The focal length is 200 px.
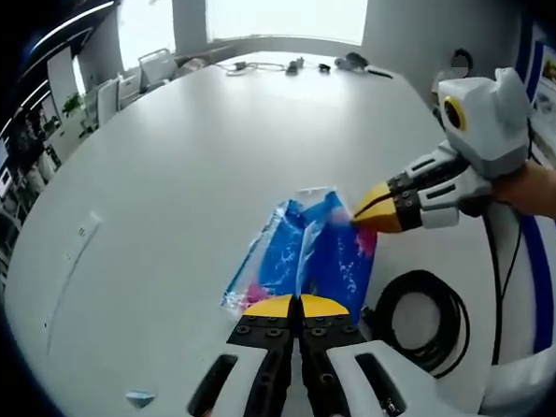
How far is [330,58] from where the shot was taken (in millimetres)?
1039

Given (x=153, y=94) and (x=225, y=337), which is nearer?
(x=225, y=337)

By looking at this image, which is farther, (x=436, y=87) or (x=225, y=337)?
(x=436, y=87)

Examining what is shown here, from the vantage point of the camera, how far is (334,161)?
0.269 metres

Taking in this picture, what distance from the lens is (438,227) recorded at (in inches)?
4.62

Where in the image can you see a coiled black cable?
[421,318]

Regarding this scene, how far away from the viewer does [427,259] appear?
0.168m

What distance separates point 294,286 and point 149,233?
0.591 ft

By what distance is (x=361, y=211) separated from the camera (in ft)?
0.558

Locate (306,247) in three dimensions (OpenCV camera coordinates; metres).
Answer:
(0.020, 0.028, 0.141)

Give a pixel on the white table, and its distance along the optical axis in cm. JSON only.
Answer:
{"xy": [178, 168], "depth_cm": 27.1}

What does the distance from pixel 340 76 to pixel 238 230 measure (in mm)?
765

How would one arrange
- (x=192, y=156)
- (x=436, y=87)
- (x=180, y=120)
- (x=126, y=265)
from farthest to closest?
1. (x=436, y=87)
2. (x=180, y=120)
3. (x=192, y=156)
4. (x=126, y=265)

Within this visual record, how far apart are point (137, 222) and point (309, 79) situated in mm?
648

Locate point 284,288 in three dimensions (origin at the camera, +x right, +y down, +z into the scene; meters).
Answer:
(0.004, 0.057, 0.133)

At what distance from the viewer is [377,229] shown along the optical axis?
15.5 centimetres

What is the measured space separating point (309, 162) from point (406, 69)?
1.737 m

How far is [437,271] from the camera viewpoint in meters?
0.157

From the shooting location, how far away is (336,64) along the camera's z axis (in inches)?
30.01

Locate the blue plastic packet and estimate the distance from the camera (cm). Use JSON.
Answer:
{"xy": [310, 257], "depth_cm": 13.6}
